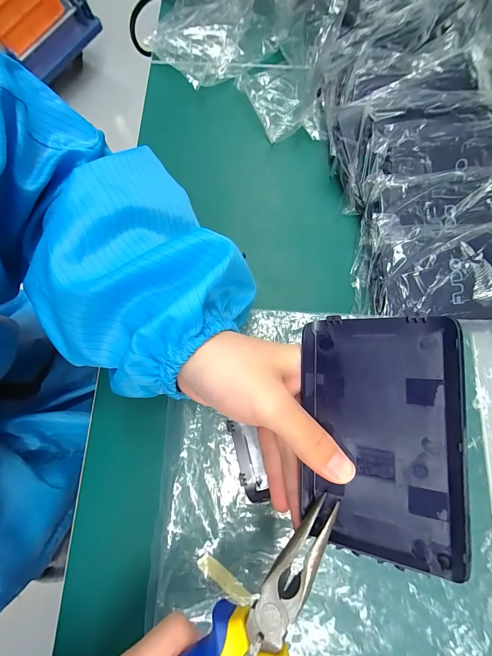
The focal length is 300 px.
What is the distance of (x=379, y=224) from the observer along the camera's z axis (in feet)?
0.765

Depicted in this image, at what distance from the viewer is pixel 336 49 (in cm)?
24.8

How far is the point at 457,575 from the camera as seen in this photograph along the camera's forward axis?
0.124 m

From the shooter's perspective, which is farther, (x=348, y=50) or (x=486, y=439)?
(x=348, y=50)

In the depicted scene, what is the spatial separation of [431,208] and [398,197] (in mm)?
28

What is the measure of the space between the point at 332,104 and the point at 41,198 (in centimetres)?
25.0

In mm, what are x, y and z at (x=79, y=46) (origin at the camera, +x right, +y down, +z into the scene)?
(-649, -1099, 1153)

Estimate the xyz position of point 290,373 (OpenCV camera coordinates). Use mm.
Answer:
(23, 24, 157)

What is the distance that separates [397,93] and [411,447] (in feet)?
0.846

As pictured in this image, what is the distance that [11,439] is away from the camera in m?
0.282

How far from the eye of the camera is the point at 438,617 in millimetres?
196

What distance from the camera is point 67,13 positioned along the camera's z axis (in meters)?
1.105

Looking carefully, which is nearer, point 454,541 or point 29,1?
point 454,541

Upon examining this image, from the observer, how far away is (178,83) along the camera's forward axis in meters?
0.296

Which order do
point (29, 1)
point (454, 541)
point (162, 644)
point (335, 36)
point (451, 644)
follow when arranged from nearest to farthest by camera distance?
point (454, 541)
point (162, 644)
point (451, 644)
point (335, 36)
point (29, 1)

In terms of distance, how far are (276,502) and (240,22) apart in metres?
0.418

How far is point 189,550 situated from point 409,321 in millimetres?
206

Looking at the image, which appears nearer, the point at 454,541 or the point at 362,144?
the point at 454,541

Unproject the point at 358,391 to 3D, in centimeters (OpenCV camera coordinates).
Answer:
(5.8, 3.3, 15.2)

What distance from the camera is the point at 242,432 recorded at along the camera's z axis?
0.733ft

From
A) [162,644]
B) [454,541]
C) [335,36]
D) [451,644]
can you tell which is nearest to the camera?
[454,541]

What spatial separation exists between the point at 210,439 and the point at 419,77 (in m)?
0.327

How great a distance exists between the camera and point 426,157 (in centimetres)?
22.9
